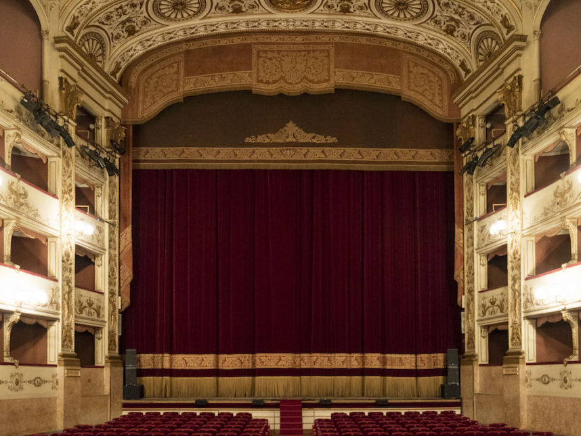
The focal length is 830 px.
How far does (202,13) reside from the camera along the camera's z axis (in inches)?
832

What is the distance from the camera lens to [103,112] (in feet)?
69.0

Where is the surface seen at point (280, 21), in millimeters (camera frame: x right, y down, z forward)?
(-261, -5226, 21955)

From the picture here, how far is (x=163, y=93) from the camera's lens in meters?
22.7

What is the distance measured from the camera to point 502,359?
63.3ft

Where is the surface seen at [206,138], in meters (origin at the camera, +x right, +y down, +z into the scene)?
(-2.35, -2.22, 23.04)

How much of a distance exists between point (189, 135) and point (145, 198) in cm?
218

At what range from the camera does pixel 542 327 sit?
17622 mm

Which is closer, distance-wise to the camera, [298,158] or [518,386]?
[518,386]

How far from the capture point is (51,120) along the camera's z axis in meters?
16.7

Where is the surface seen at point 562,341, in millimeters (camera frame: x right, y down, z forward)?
(5679, 2580, 17544)

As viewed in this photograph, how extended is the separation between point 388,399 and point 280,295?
4.19 m

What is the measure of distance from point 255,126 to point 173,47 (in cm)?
317

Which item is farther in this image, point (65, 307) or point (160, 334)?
point (160, 334)

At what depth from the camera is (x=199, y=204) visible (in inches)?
913

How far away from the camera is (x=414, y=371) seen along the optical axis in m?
22.6

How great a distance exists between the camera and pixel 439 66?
23.0 metres

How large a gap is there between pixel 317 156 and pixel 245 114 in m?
2.35

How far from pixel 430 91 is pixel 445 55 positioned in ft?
3.43

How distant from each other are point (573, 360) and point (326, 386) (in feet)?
28.1

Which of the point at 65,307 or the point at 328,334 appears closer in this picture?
the point at 65,307
